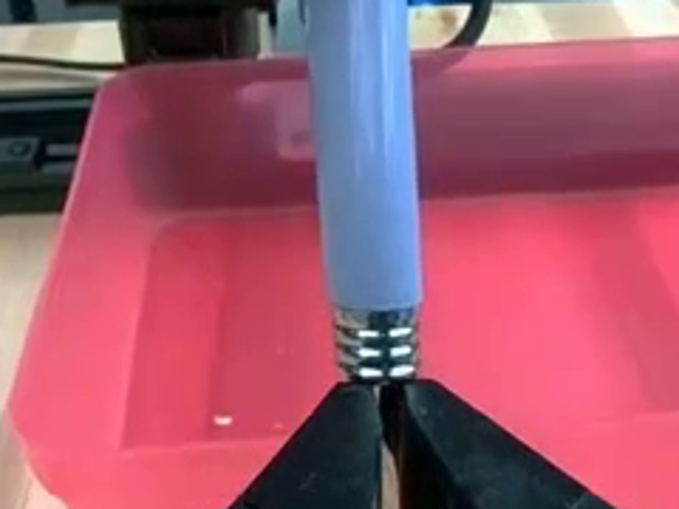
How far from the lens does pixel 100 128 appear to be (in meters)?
0.323

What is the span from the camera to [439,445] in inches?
3.50

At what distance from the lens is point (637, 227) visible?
368 mm

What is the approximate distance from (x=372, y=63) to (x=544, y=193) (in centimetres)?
29.8

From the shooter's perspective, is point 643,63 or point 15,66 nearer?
point 643,63

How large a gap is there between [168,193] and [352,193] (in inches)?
11.18

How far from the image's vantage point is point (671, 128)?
14.56 inches

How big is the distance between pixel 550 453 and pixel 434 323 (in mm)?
118

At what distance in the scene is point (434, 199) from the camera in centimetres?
38.4

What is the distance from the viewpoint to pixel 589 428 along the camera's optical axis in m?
0.210

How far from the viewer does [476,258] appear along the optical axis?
35.5 cm

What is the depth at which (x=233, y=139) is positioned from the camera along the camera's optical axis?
36.5 cm

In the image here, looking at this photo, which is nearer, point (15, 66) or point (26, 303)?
point (26, 303)

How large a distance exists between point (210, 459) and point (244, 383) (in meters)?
0.104

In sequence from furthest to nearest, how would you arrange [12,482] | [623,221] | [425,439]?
1. [623,221]
2. [12,482]
3. [425,439]

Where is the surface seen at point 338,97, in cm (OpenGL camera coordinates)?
(0.0, 1.7, -10.0)

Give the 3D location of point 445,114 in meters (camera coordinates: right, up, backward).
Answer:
(0.041, 0.055, -0.363)

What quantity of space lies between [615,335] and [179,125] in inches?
7.08

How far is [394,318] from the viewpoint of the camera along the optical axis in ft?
0.340

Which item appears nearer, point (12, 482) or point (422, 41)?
point (12, 482)

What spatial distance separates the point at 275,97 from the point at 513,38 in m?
0.207

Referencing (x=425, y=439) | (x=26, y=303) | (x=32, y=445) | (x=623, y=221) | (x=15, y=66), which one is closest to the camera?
(x=425, y=439)

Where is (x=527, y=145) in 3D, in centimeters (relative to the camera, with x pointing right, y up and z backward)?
(7.5, 4.4, -37.2)
